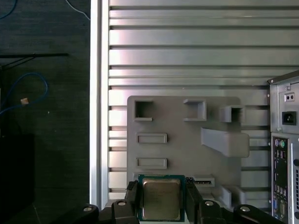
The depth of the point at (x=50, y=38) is 126.1 centimeters.
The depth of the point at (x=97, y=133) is 37.6 centimeters.
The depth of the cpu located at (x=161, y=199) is 14.8 centimeters.
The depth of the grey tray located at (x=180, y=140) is 36.8 centimeters.
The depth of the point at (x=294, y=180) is 30.4 centimeters.
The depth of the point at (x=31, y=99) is 124.2 centimeters.
